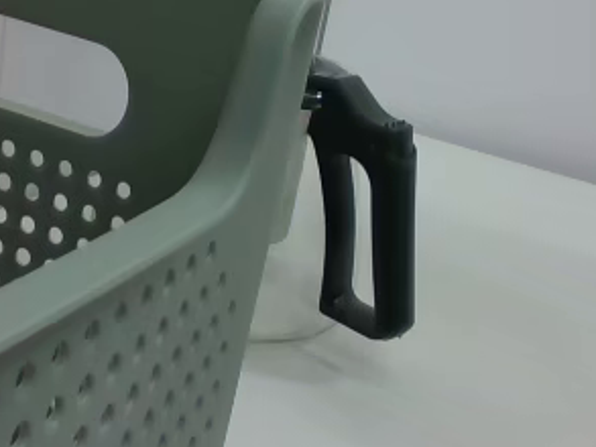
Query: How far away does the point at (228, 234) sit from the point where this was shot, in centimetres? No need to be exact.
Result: ~26 centimetres
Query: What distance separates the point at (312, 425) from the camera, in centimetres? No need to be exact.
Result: ~48 centimetres
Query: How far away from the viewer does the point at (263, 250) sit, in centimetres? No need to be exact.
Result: ~29 centimetres
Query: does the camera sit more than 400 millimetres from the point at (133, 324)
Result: No
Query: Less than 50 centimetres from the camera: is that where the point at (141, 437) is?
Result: Yes
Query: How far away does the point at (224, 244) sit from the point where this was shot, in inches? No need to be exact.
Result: ~10 inches
